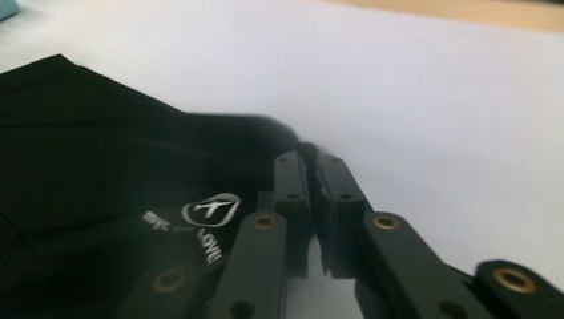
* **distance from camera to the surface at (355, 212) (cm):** 7.6
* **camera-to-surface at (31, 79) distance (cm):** 24.0
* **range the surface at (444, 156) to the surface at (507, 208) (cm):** 4.0
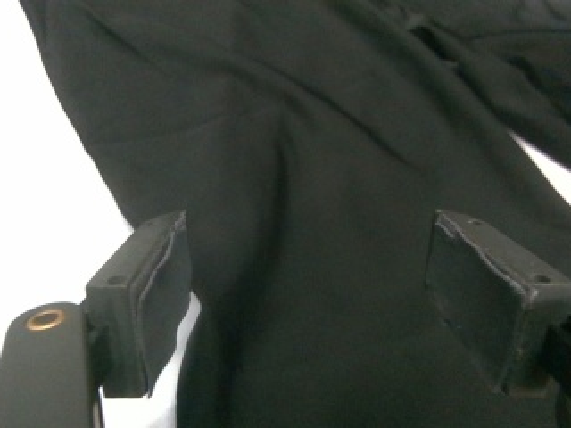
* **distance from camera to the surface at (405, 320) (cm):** 15.2
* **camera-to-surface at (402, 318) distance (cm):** 15.2
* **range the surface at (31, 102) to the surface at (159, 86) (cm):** 5.4
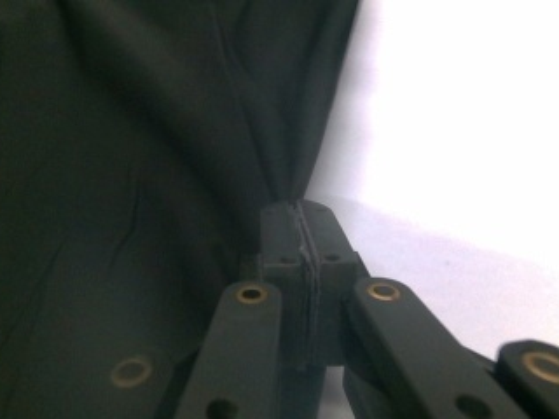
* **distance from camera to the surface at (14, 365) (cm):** 10.8
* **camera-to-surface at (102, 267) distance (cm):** 12.0
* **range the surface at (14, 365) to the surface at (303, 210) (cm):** 9.6
